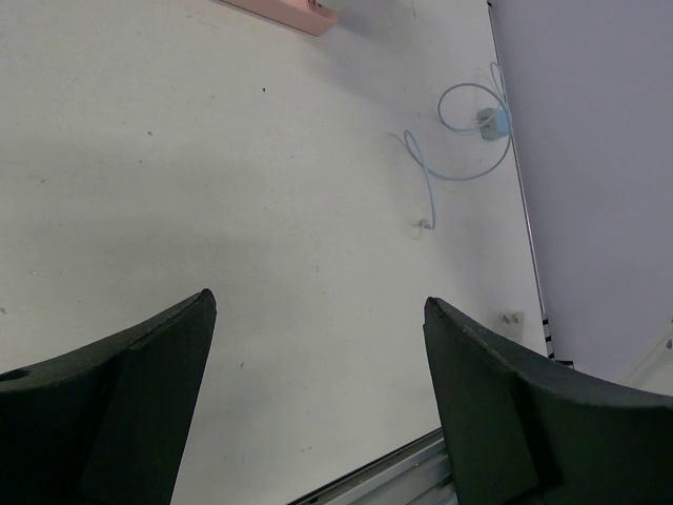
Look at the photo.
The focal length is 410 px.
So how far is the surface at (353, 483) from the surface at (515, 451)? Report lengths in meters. 0.327 meters
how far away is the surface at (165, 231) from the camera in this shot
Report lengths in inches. 11.2 inches
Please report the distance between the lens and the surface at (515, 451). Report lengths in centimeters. 7.3 centimeters
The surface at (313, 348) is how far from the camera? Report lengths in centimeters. 35.3 centimeters
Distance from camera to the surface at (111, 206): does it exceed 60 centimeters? nope
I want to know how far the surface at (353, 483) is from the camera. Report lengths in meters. 0.357 meters
